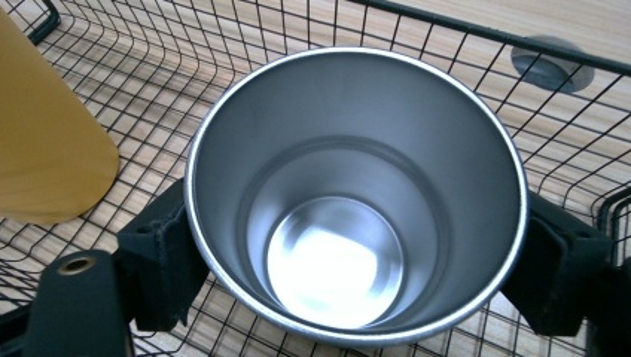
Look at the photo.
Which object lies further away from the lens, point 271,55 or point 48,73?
point 271,55
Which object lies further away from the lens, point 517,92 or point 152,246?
point 517,92
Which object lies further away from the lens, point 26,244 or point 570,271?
point 26,244
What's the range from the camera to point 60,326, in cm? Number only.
4.7
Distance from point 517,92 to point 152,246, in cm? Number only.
21.4
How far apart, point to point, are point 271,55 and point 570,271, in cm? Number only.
19.5
